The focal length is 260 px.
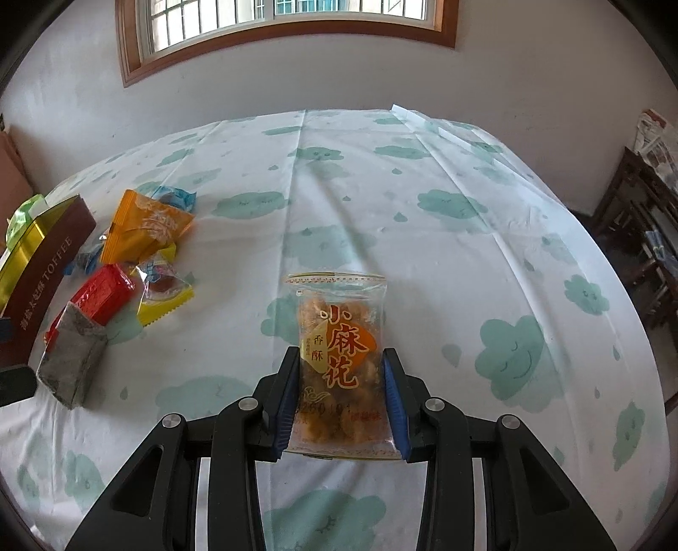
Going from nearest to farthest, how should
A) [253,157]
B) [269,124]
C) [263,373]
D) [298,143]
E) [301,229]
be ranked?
[263,373] < [301,229] < [253,157] < [298,143] < [269,124]

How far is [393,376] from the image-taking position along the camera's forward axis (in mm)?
93

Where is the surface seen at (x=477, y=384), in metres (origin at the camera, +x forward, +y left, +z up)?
(0.119, -0.074, -0.052)

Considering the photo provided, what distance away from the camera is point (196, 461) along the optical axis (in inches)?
2.37

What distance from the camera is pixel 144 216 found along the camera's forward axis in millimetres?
147

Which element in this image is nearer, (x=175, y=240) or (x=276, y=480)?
(x=276, y=480)

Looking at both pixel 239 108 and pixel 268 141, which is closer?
pixel 268 141

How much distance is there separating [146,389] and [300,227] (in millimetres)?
156

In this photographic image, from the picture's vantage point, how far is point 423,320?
14.5 centimetres

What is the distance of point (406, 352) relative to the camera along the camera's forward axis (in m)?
0.13

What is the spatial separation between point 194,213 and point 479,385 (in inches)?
10.27

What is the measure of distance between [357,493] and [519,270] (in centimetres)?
18.8

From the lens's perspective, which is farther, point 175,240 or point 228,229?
point 228,229

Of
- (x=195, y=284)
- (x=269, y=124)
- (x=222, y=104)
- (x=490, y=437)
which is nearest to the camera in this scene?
(x=490, y=437)

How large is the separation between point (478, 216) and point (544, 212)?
0.352ft

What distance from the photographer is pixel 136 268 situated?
5.57 inches

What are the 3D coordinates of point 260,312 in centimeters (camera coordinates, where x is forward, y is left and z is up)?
(14.7, 4.6, -1.4)

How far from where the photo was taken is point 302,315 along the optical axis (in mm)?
123

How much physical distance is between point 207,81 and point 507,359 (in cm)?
132.1

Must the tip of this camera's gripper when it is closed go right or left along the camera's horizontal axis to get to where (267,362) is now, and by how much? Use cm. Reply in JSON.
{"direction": "left", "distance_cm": 3.9}

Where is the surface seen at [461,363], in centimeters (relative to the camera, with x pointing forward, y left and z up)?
(12.7, -6.6, -4.2)

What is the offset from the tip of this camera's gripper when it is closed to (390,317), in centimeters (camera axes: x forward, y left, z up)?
(1.6, -2.8, 1.9)

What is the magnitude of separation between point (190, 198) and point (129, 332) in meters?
0.14

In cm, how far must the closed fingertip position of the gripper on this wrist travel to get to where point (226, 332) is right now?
6.7

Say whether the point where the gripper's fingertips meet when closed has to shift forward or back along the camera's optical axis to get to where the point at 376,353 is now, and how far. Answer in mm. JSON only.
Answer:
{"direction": "back", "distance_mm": 20}

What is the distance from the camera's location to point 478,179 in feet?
0.85

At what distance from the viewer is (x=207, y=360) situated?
12.7cm
